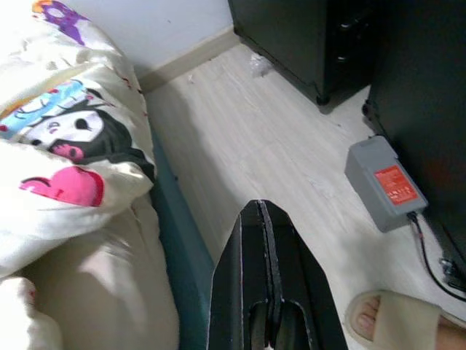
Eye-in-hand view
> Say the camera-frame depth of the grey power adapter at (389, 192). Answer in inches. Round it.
Looks like 24 inches.
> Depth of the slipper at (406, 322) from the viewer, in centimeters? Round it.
Maybe 54 centimeters.
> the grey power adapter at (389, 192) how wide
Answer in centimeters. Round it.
Just about 12 centimeters.
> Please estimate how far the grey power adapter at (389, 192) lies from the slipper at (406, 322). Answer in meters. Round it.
Close to 0.24 meters.
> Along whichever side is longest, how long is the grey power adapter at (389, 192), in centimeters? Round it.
Roughly 20 centimeters.
